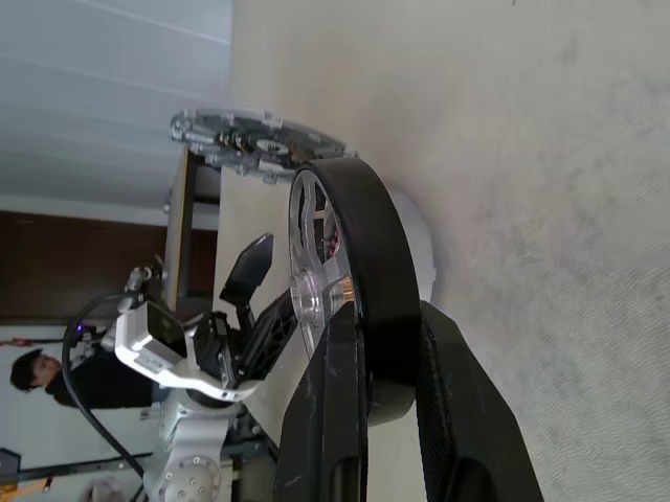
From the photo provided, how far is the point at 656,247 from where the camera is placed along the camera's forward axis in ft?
0.382

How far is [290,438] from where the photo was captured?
0.205 feet

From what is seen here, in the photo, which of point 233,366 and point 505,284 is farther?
point 233,366

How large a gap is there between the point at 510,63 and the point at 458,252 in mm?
80

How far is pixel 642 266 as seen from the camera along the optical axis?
11.9 cm

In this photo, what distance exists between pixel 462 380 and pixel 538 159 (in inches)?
4.46

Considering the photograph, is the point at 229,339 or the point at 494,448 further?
the point at 229,339

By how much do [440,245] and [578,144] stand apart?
0.073 meters

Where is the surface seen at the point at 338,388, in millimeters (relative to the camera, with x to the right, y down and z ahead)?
(1, 23, 68)

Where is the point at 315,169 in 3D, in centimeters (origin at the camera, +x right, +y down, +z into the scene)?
(-0.4, -2.1, 10.7)

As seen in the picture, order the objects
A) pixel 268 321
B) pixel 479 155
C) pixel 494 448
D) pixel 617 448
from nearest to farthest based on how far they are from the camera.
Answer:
pixel 494 448 < pixel 617 448 < pixel 479 155 < pixel 268 321

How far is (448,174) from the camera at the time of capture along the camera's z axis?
191 mm

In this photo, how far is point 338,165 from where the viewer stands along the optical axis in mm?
103

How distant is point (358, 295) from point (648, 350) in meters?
0.091

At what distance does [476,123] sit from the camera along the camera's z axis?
6.96 inches

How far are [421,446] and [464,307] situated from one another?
0.112 m

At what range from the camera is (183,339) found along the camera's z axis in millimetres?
303

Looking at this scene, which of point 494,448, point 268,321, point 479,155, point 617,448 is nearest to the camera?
point 494,448

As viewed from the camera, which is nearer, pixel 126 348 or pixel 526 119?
pixel 526 119

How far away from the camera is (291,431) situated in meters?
0.063

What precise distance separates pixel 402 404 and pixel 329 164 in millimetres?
60

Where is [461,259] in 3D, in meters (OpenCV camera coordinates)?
(0.058, 0.004, 0.184)

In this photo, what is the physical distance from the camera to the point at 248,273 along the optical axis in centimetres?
35.3
